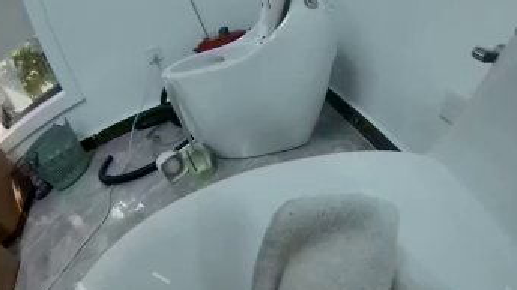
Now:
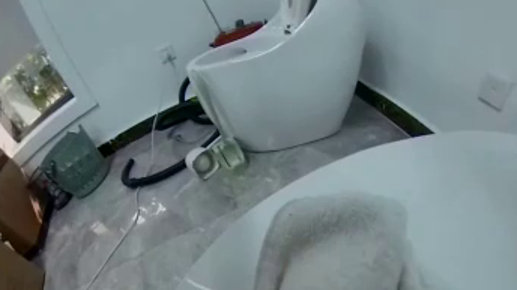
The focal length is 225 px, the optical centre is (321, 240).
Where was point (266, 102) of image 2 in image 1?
[233, 111]
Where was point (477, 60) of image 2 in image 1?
[440, 77]
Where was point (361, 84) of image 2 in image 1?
[336, 97]
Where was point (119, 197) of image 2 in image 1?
[94, 193]
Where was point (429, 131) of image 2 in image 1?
[395, 147]
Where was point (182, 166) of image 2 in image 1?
[153, 167]
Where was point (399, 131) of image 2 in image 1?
[367, 145]
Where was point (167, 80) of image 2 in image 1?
[152, 80]
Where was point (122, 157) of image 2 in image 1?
[103, 152]
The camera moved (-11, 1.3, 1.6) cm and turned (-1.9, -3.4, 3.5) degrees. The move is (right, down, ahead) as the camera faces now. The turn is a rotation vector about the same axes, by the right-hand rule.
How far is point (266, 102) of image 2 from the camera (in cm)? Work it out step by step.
In image 1: (233, 111)
Lens distortion: too large to triangulate
Depth ≈ 70.7 cm
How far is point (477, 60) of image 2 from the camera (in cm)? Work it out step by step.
In image 1: (440, 77)
Lens distortion: too large to triangulate
Depth ≈ 48.6 cm
